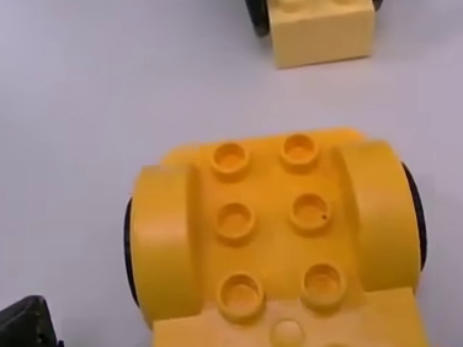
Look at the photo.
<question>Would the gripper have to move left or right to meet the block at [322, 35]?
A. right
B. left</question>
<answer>A</answer>
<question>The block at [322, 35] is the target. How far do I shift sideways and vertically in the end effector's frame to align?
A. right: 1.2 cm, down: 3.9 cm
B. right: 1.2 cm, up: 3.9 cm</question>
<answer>B</answer>
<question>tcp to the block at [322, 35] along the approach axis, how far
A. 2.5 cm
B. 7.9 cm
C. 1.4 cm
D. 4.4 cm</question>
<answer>B</answer>
